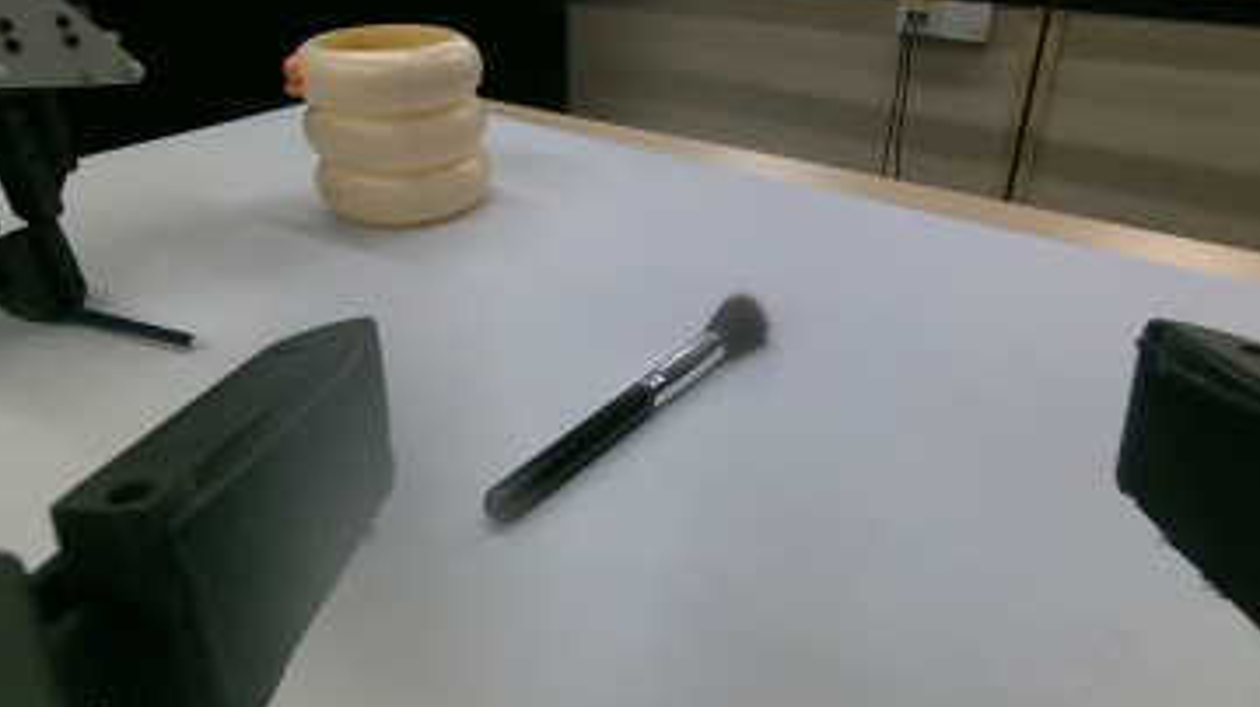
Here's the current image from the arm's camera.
Q: Determine whether the ringed cream holder located at (383, 78) is wider than 20 centimetres.
A: No
